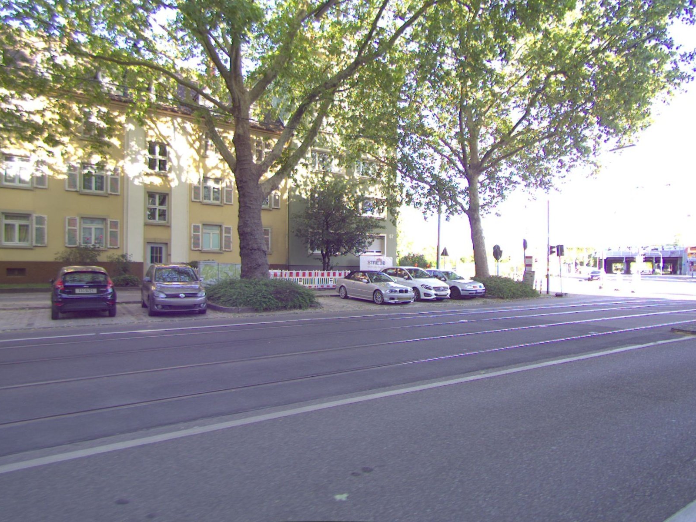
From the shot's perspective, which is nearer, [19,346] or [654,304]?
[19,346]

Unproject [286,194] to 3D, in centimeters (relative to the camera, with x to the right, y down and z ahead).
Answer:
(-431, -449, 2997)

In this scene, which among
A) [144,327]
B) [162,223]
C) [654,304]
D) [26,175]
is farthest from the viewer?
[162,223]

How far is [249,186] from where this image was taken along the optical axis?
16.2 metres

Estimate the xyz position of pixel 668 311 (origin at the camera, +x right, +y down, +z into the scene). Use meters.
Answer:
(10.60, 1.60, 14.70)

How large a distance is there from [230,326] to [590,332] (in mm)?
8191

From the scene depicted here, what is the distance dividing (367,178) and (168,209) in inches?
496

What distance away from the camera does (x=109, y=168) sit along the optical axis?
77.8 feet

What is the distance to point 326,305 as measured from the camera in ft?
54.4

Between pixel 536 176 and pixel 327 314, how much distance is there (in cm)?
2222

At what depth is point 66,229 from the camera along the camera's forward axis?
22449mm

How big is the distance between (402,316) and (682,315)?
8.67m

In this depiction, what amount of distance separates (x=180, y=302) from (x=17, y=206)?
49.6 feet

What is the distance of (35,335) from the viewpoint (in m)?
8.63

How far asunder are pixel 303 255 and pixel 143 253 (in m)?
10.6

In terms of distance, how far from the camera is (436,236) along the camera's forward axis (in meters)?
35.6

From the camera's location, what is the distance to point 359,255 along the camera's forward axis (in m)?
32.2

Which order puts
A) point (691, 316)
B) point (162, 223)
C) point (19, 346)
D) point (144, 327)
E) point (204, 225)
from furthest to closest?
point (204, 225) > point (162, 223) > point (691, 316) > point (144, 327) > point (19, 346)

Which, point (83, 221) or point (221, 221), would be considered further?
point (221, 221)

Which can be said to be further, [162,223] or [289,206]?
[289,206]

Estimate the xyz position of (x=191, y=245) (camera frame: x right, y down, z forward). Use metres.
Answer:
(-9.79, -0.93, 26.34)

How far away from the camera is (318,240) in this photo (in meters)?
26.4

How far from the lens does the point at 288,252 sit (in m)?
29.9
